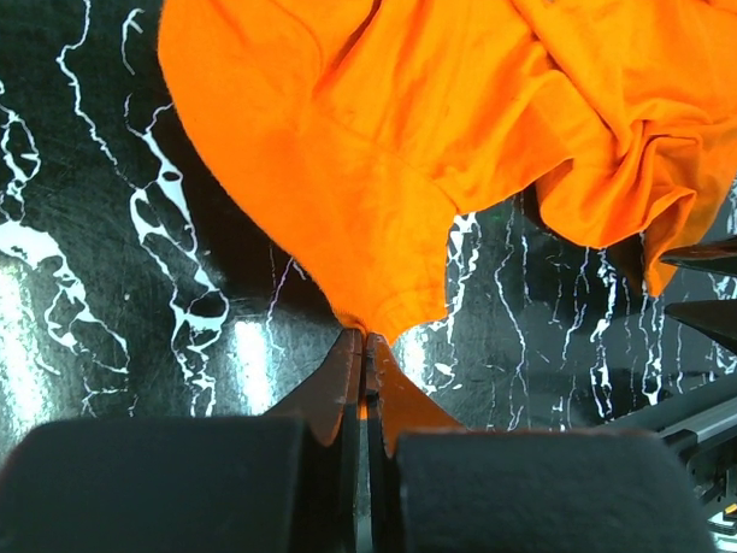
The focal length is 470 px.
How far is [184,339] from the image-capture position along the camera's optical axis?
0.220 metres

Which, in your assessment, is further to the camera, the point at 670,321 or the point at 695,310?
the point at 670,321

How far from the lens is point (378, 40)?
23.6 cm

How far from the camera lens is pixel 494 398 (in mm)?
307

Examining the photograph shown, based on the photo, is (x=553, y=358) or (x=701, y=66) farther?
(x=701, y=66)

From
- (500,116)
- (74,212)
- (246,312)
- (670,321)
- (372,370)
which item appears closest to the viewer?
(372,370)

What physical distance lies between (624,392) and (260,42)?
354mm

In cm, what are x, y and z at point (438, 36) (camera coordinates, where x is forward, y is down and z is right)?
(25.2, -12.8, 3.8)

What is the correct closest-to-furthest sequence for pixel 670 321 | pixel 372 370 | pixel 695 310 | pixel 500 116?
pixel 372 370 → pixel 500 116 → pixel 695 310 → pixel 670 321

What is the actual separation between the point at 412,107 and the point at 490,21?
3.24 inches

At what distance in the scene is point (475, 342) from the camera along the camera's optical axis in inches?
11.66

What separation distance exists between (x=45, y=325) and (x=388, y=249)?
15.7 centimetres

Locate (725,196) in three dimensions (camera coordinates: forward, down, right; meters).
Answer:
(0.408, -0.070, 0.315)

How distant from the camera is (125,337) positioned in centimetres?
20.9

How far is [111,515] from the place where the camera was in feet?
0.096

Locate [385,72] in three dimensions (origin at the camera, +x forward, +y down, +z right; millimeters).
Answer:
(242, -105, 9)

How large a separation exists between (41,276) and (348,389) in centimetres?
16.6

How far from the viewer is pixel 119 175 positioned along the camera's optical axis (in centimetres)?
20.4

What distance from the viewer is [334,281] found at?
0.620 feet

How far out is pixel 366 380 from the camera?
10.4 cm

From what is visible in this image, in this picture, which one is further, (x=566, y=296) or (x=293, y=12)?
(x=566, y=296)

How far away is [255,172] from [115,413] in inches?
4.92

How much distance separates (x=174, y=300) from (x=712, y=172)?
0.401 m
